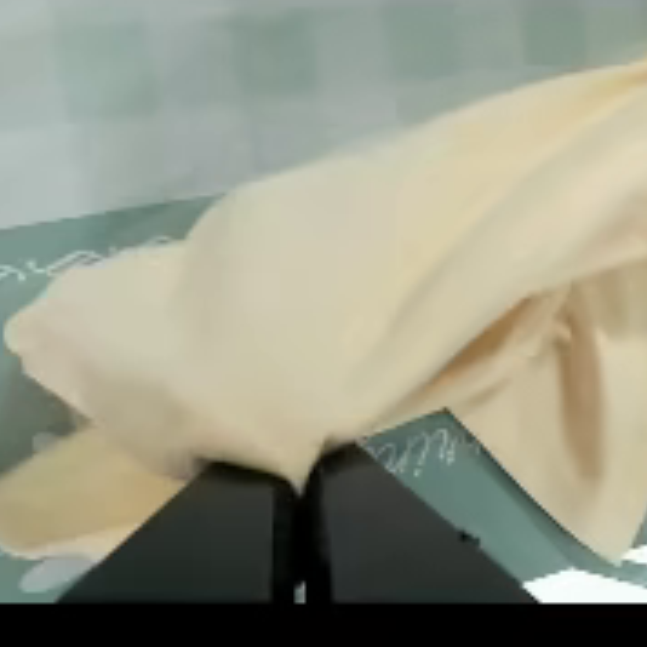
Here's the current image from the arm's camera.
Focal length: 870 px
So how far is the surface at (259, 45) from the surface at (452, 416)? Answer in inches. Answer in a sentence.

Measured point to point, the surface at (259, 45) and the surface at (452, 416) are 8.2 inches apart.

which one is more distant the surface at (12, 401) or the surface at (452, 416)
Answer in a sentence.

Of the surface at (12, 401) and the surface at (452, 416), the camera is farther from the surface at (452, 416).

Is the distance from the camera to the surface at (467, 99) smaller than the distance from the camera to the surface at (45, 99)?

No.

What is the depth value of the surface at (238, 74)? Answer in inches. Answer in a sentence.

The surface at (238, 74) has a depth from the camera of 15.9 inches.

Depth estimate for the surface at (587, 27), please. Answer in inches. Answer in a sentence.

From the lens, the surface at (587, 27) is about 18.8 inches away.

